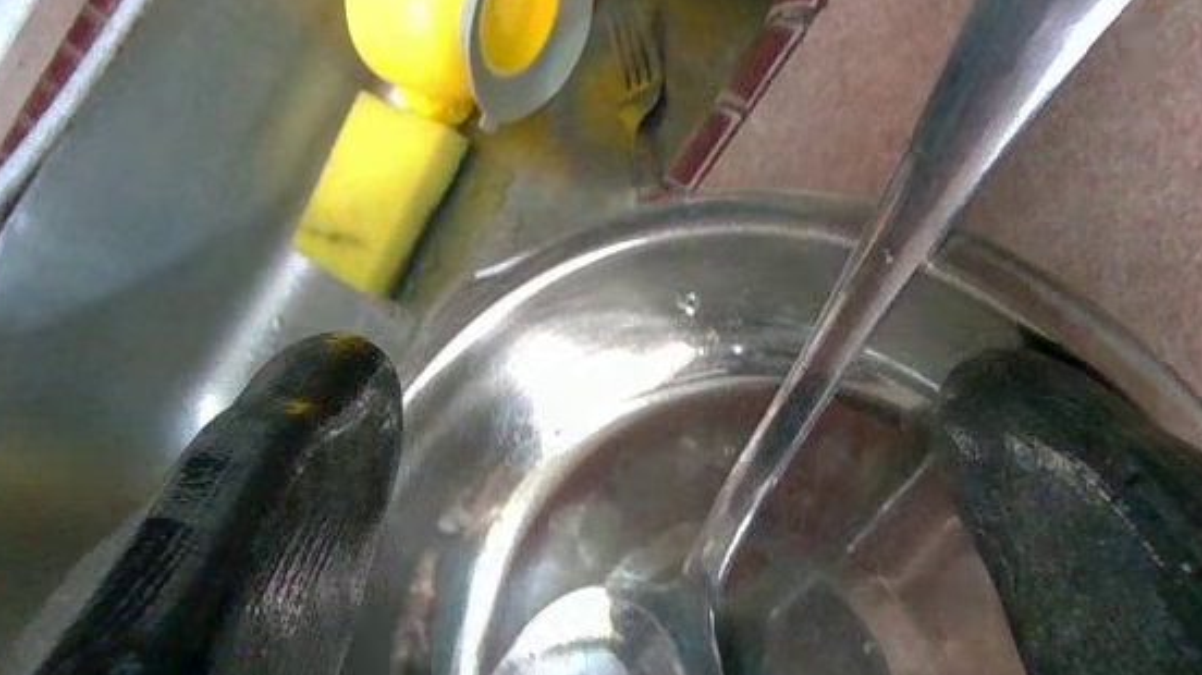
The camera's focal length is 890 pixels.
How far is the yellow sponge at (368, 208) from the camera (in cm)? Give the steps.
Actual size: about 8.6 cm
Endpoints: (335, 275), (415, 116)
Size in the image = sqrt((415 - 335)^2 + (275 - 116)^2) = 178 px
Depth = focal length * actual size / size in the image = 890 * 8.6 / 178 = 43.0 cm
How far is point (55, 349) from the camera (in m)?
0.410
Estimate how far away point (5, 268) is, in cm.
38.6
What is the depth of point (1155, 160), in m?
0.119
